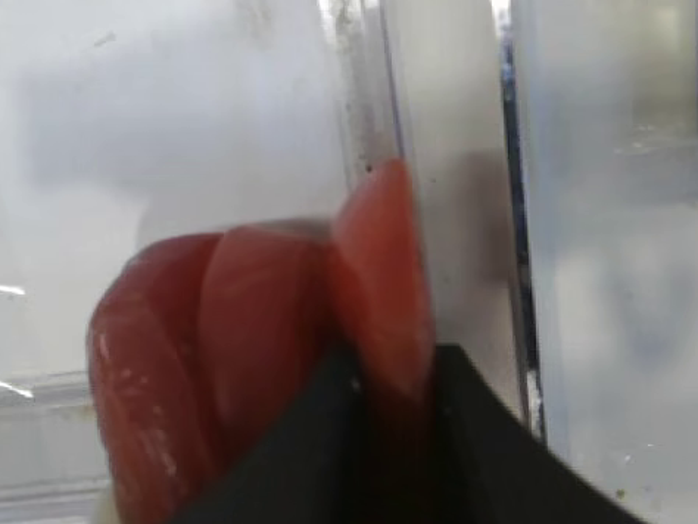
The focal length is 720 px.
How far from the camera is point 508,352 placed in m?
0.169

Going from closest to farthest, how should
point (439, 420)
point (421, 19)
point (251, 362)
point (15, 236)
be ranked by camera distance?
point (439, 420) → point (251, 362) → point (421, 19) → point (15, 236)

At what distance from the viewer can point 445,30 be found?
0.152 meters

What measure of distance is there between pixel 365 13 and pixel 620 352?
96 mm

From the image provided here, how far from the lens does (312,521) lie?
0.230 feet

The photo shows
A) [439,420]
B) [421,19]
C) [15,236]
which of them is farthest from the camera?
[15,236]

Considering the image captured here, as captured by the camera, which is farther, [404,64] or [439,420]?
[404,64]

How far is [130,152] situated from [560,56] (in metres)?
0.098

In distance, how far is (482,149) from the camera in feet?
0.515

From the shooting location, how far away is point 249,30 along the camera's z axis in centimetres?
15.7

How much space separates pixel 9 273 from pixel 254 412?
88mm

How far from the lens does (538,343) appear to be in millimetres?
167

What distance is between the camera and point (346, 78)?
15.7 cm

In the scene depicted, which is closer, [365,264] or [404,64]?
[365,264]

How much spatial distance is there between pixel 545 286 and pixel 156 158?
0.093m

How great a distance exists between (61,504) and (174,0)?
12.8cm

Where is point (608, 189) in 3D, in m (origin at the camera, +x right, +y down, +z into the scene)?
(0.057, -0.016, 0.155)

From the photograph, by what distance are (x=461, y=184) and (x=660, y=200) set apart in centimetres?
4.4

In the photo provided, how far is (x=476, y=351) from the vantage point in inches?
6.69

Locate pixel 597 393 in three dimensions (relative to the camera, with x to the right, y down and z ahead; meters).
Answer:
(0.058, 0.031, 0.168)

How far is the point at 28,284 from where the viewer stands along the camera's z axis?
178 mm

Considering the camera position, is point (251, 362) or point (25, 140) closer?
point (251, 362)

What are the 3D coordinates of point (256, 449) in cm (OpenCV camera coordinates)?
(-1.1, 2.2, 8.6)
